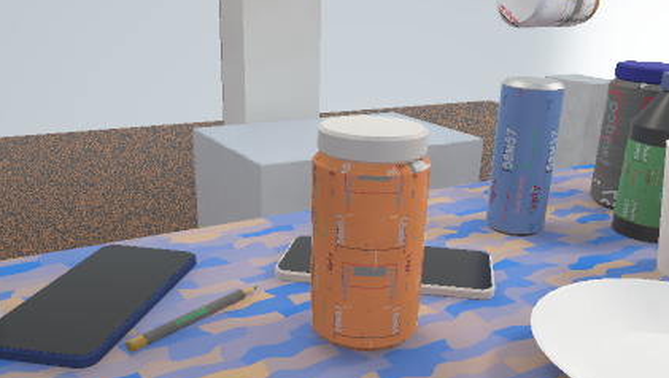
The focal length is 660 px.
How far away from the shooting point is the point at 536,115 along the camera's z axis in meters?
0.543

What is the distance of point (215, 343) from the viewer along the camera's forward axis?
39.0 cm

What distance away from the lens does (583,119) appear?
215.2 centimetres

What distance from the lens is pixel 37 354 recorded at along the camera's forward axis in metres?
0.362

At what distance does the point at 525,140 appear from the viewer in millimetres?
551

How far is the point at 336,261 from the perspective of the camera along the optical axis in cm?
36.7

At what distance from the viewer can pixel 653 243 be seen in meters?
0.569

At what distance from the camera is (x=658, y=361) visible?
1.217 ft
